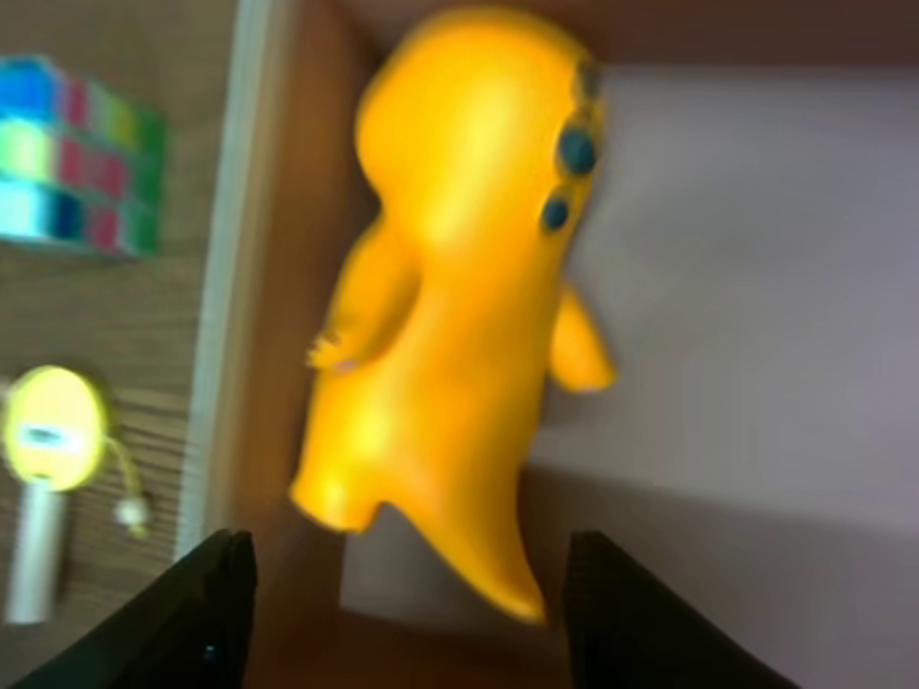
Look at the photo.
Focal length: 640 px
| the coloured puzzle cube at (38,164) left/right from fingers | 4.6 inches to the left |
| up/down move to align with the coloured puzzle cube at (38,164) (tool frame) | 1.5 inches up |
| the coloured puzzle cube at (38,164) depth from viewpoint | 7.9 inches |
